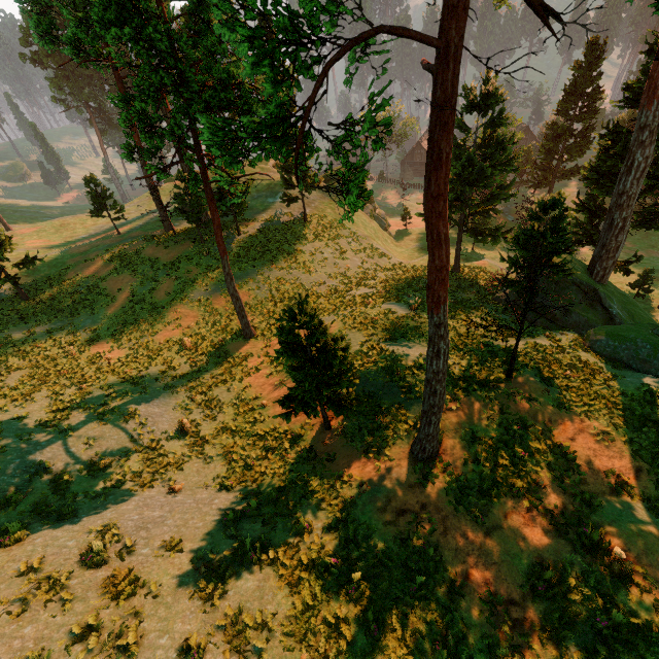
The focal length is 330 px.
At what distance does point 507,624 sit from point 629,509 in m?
5.00

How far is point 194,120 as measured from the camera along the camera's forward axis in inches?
559

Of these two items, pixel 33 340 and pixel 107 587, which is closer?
pixel 107 587

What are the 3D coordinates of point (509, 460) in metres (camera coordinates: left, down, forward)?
(-5.79, 4.23, 10.61)

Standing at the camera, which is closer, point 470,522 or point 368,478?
point 470,522

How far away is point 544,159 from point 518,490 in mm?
57373

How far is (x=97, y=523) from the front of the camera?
954cm

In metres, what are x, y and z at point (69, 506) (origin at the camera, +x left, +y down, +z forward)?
(8.39, 5.70, 10.63)

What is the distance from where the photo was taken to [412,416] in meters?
12.5

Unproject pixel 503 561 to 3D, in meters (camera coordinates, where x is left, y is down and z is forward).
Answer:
(-4.50, 6.02, 8.54)

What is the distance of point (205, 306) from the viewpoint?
25562 millimetres

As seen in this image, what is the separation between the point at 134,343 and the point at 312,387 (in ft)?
60.4

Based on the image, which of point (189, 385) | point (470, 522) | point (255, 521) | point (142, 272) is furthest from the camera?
point (142, 272)

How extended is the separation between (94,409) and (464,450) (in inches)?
624

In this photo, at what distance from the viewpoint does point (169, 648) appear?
6.63 metres

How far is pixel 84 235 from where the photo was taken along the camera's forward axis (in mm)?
41125

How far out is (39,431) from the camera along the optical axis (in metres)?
13.2

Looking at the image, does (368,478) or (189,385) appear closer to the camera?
(368,478)

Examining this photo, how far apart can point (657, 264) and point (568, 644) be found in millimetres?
51441

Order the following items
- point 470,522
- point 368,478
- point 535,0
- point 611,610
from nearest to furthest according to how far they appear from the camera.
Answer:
point 535,0, point 611,610, point 470,522, point 368,478

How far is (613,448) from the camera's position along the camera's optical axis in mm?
10852

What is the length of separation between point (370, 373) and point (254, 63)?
37.6 feet

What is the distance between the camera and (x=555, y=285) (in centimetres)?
2311
